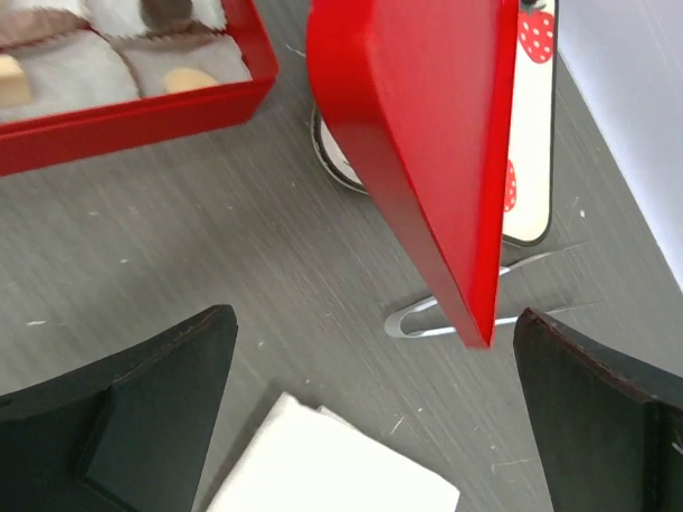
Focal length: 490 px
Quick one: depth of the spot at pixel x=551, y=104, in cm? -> around 51.6 centimetres
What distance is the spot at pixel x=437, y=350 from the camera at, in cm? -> around 41.1 centimetres
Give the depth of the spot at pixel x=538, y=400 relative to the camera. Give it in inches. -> around 4.8 inches
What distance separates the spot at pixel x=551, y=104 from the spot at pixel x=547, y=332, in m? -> around 0.476 metres
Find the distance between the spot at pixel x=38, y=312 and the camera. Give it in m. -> around 0.293 metres
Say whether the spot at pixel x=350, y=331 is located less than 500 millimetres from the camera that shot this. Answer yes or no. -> yes
